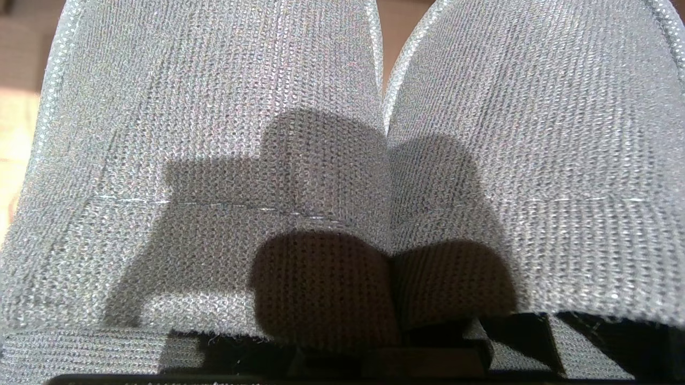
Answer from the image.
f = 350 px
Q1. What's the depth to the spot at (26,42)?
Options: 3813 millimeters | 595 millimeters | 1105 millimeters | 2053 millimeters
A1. 595 millimeters

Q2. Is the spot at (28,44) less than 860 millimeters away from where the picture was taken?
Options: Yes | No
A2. Yes

